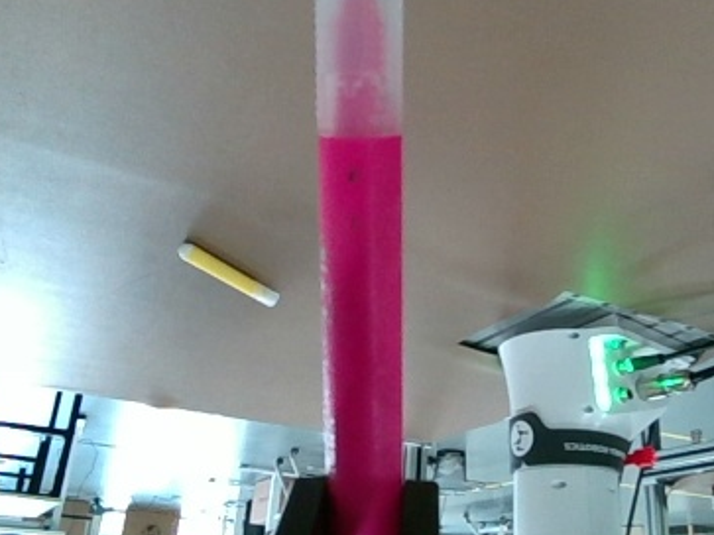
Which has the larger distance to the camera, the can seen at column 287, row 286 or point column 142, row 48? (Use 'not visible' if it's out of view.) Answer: not visible
